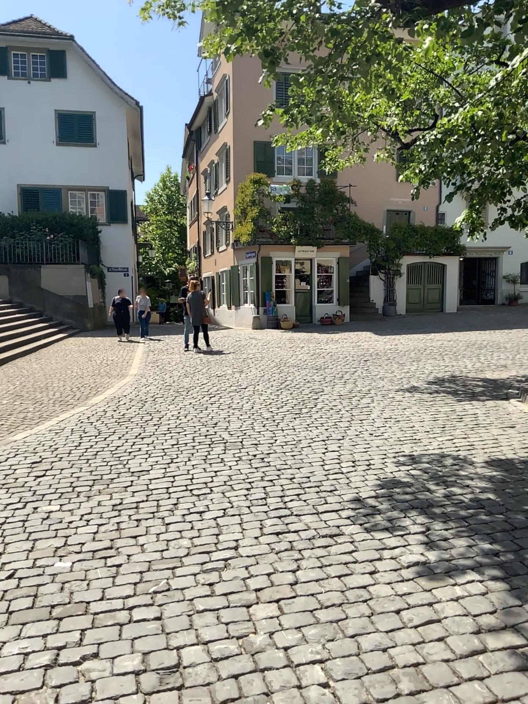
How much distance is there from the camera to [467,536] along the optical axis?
3.60 metres

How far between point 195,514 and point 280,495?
649 millimetres

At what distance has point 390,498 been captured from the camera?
4.17 m

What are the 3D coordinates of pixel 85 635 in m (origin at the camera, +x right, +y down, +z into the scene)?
(-0.82, 1.31, 2.68)

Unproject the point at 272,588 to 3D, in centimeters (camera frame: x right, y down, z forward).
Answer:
(4, 124, 304)

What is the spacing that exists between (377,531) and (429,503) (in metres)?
0.56

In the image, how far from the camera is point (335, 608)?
2859 mm

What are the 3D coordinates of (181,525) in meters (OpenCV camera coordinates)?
(-0.55, 1.16, 3.88)

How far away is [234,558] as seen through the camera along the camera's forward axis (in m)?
3.40

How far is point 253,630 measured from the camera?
2.69 meters

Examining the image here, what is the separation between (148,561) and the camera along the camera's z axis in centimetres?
340

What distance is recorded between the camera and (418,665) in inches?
95.7

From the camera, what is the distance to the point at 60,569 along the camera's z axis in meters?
3.31

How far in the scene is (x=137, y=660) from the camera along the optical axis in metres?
2.50
